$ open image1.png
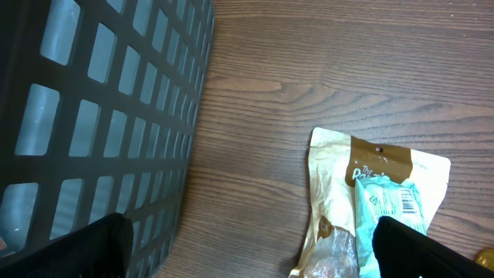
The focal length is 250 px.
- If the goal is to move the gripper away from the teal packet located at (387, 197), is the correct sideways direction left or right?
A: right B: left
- B
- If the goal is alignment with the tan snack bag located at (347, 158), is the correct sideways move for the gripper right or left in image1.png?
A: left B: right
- B
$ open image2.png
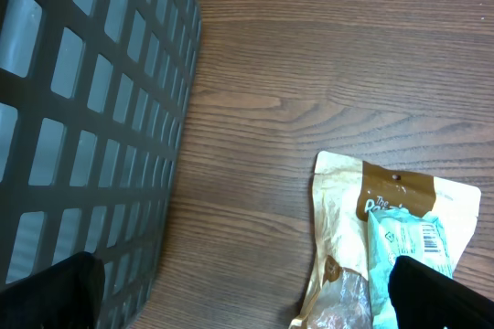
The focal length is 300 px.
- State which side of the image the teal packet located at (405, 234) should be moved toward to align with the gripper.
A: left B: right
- A
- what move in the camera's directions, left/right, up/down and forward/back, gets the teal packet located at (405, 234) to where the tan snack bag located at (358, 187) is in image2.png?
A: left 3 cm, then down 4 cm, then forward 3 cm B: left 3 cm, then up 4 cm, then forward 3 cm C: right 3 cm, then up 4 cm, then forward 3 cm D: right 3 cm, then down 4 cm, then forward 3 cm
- B
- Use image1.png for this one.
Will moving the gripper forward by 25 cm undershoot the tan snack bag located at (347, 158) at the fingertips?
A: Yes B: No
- B
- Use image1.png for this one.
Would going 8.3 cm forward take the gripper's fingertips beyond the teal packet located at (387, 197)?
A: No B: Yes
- A
